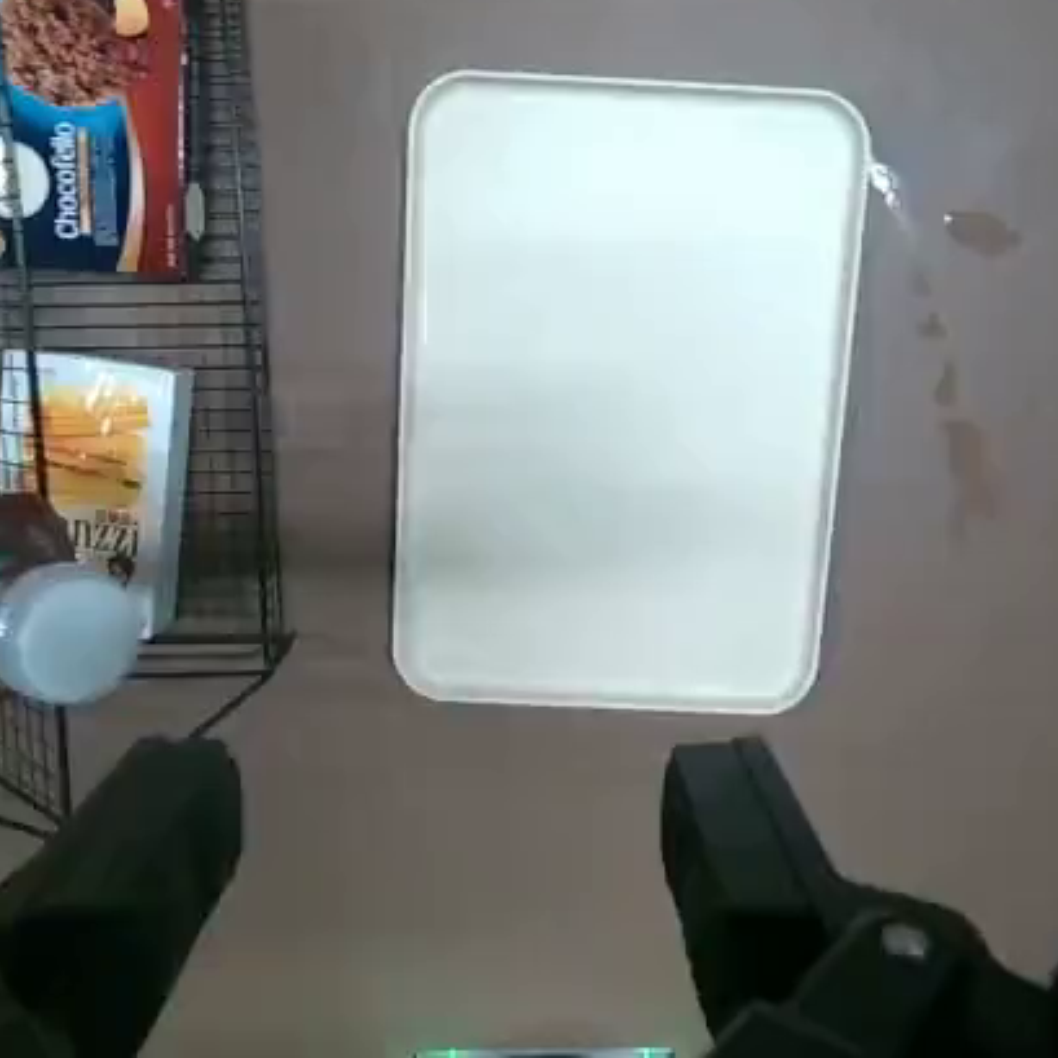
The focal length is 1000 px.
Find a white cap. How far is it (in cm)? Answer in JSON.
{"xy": [63, 645], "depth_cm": 27.4}
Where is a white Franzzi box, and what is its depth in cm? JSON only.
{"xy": [115, 417], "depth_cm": 55.8}
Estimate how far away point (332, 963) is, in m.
0.664
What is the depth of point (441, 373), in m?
0.602
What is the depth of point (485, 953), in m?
0.664
